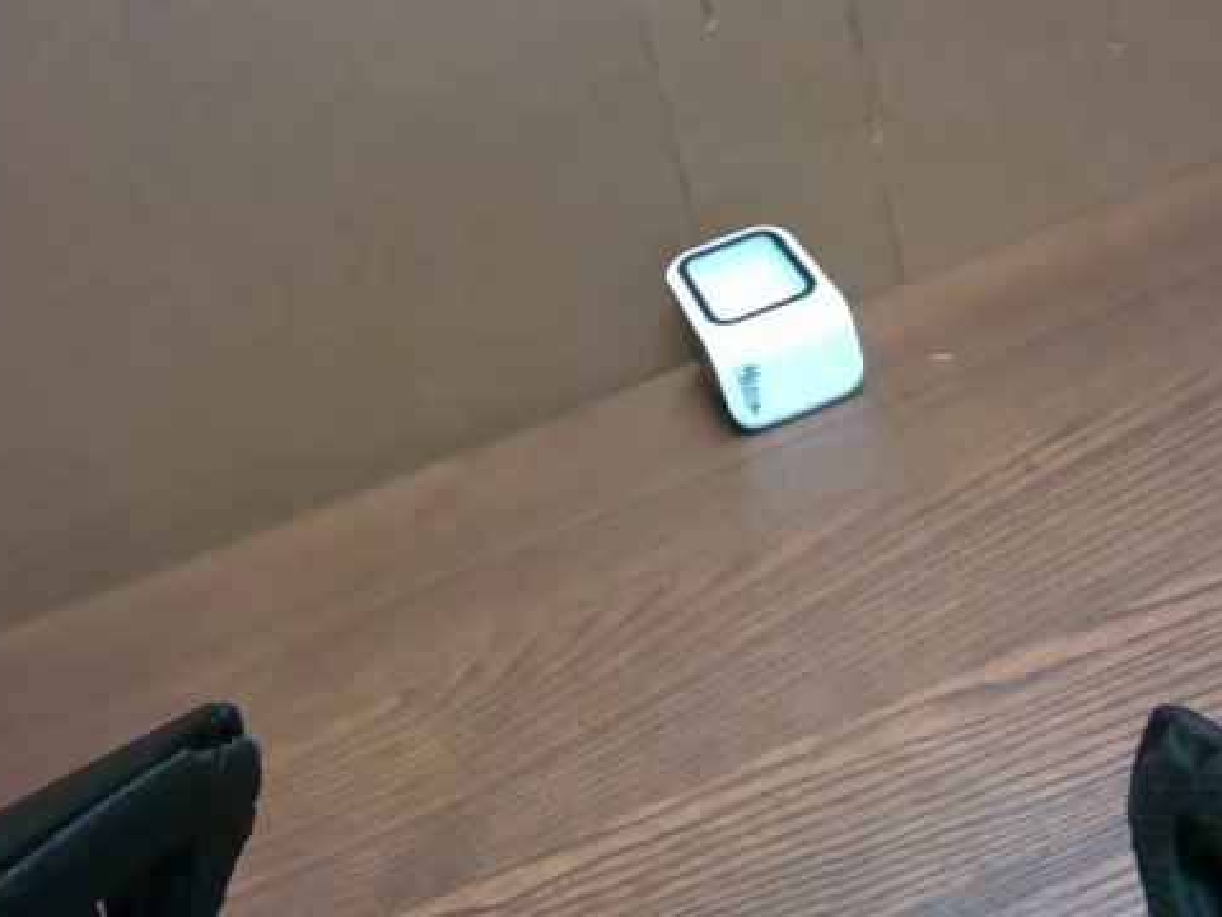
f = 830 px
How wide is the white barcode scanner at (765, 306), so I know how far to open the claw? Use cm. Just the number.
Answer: 9
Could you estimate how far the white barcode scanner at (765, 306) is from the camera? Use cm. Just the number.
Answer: 51
